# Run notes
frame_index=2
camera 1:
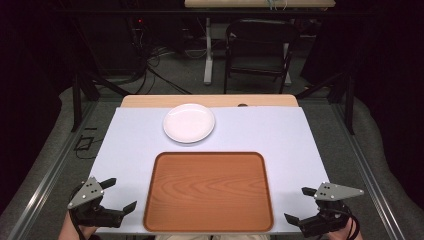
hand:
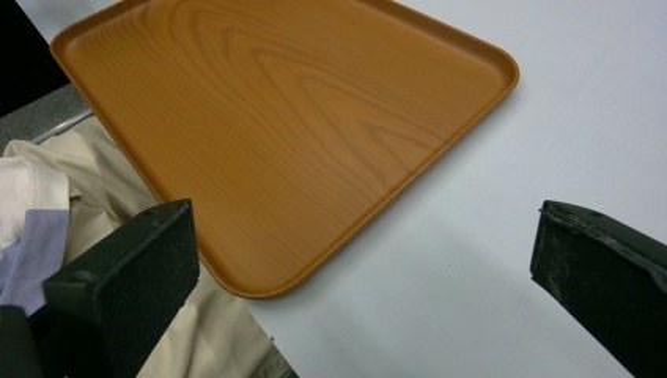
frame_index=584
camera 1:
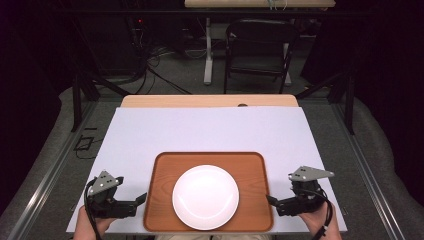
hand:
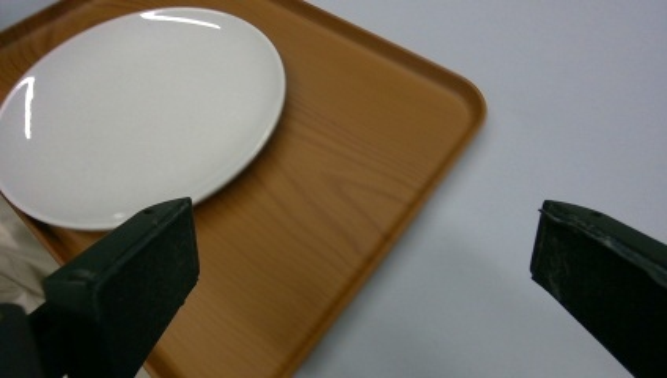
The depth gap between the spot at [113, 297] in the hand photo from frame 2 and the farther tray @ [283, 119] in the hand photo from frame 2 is 0.205 m.
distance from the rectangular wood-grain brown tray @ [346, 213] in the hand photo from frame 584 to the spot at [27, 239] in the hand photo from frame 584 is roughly 0.220 m
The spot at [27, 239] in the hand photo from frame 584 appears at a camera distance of 0.233 m.
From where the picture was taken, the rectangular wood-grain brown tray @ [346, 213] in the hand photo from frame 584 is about 0.213 m away.
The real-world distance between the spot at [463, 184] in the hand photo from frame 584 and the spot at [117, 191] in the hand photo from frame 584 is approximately 0.229 m.
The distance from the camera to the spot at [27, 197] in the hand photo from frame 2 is 0.267 m.
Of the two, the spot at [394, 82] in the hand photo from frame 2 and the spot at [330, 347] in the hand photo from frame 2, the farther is the spot at [394, 82] in the hand photo from frame 2.
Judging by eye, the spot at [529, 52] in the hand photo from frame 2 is 0.282 m from the camera.
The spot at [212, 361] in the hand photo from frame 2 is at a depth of 0.210 m.
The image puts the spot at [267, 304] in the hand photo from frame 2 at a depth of 0.192 m.
